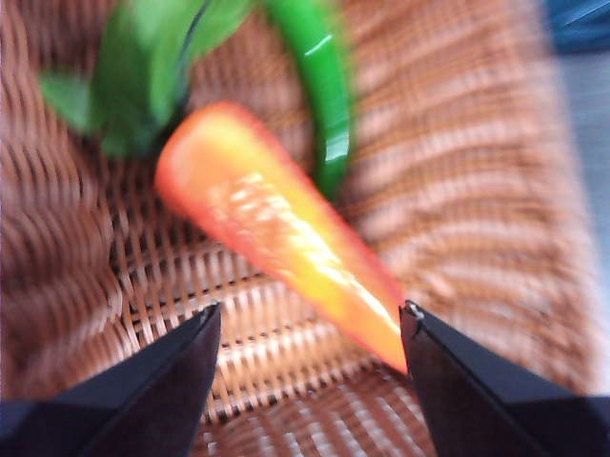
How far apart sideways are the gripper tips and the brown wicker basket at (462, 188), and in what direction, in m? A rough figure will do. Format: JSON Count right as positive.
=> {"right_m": 0.07}
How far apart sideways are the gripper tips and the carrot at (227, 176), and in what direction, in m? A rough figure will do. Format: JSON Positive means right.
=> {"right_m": -0.03}
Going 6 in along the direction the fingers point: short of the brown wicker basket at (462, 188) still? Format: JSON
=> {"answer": false}
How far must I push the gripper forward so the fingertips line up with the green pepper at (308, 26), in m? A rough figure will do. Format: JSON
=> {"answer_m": 0.06}
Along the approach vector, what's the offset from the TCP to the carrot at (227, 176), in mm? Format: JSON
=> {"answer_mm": 19}
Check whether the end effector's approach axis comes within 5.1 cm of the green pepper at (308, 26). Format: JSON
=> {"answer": false}
